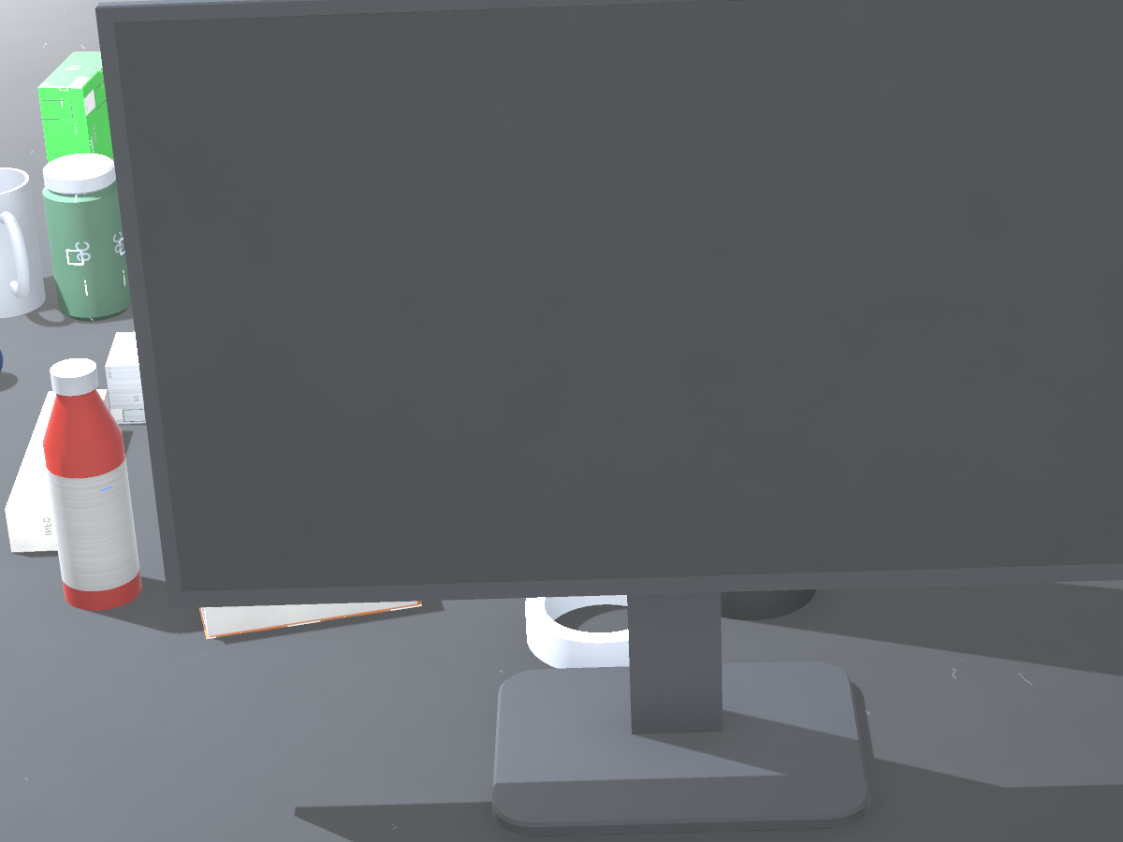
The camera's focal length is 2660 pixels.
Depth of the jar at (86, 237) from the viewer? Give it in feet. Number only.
7.1

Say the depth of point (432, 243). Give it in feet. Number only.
4.8

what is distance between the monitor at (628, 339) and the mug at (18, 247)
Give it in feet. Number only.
2.8

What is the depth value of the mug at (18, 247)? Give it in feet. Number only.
7.1

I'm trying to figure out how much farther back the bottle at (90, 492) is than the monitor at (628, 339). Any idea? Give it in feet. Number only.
0.9

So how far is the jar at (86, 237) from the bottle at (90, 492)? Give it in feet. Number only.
1.6

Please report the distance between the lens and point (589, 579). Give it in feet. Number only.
5.1

